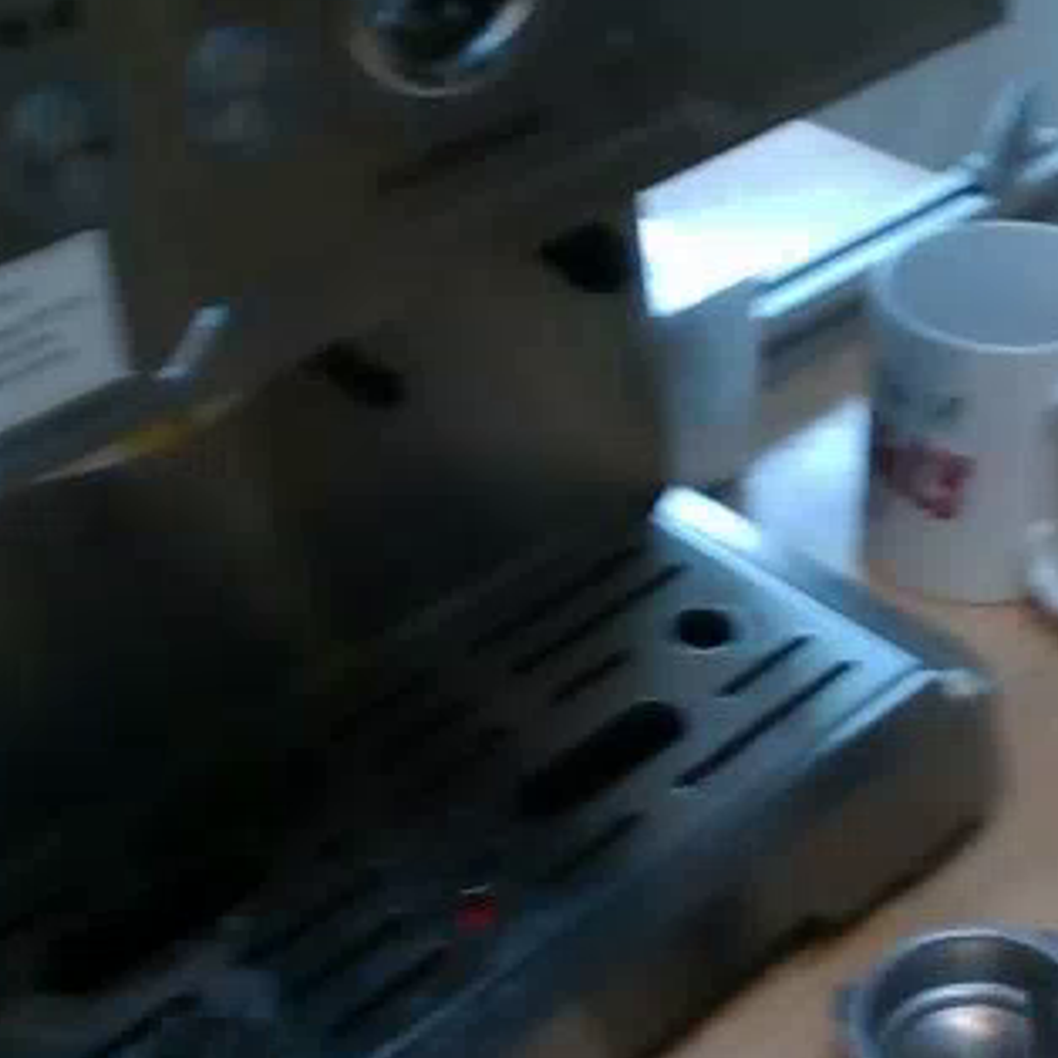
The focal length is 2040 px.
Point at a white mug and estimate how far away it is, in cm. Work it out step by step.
Pixel: (1015, 456)
Endpoints: (1012, 599), (1022, 225)
Apparent span = sqrt((1022 - 1012)^2 + (599 - 225)^2) = 374 px
Real span: about 11.8 cm
Distance = focal length * real span / apparent span = 2040 * 11.8 / 374 = 64.4 cm
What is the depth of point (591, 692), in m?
0.534
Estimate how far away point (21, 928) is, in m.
0.472
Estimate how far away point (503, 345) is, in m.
0.537
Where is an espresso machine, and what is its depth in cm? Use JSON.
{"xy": [116, 564], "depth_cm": 47.7}
